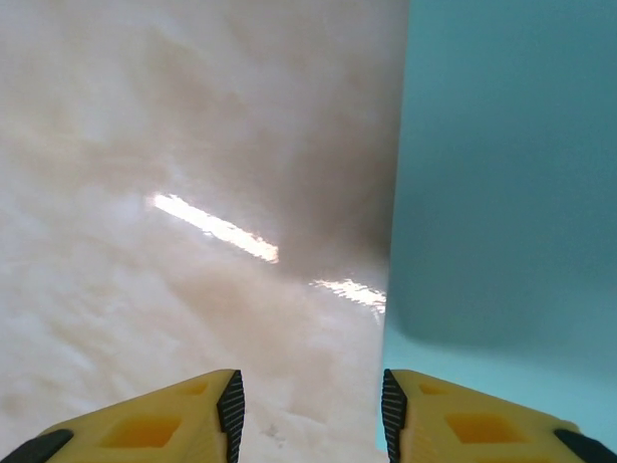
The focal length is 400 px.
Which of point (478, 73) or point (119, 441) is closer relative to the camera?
point (119, 441)

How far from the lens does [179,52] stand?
104 millimetres

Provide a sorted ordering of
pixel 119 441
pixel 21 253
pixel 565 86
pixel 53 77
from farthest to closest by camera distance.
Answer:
1. pixel 21 253
2. pixel 53 77
3. pixel 565 86
4. pixel 119 441

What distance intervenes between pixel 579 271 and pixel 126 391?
159 millimetres

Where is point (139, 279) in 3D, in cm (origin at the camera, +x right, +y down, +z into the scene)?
(-5.7, 1.6, 13.2)

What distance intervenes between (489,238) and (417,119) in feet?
0.120

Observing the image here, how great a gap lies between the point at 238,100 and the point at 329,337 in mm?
75

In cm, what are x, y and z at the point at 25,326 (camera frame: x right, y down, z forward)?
(-11.0, 3.7, 15.2)

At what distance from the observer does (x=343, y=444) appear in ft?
0.453

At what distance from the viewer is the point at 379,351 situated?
12.2 cm

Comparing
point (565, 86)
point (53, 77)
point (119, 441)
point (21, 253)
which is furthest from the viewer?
point (21, 253)

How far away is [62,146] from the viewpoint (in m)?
0.121

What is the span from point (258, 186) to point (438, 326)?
0.067 meters

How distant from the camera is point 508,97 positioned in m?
0.092

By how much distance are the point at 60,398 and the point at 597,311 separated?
196mm

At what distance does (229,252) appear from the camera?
0.122 m

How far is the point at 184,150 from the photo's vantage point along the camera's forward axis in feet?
0.372

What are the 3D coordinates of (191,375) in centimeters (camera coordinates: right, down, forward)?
(-4.3, 5.2, 14.2)

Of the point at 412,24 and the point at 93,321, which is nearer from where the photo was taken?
the point at 412,24

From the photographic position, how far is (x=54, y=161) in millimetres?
124

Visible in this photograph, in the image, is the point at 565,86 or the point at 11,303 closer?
the point at 565,86

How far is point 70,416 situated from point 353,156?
16.1cm

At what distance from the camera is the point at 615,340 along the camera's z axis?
0.106 meters
